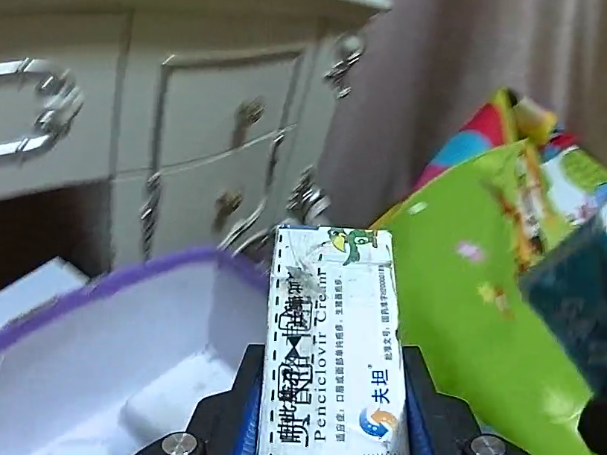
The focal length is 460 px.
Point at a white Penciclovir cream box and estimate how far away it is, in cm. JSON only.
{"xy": [331, 410], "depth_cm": 9.9}
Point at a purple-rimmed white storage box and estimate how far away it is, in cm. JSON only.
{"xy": [79, 383], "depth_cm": 27.0}
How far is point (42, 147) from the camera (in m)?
0.310
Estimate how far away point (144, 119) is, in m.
0.367
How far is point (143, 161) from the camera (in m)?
0.390
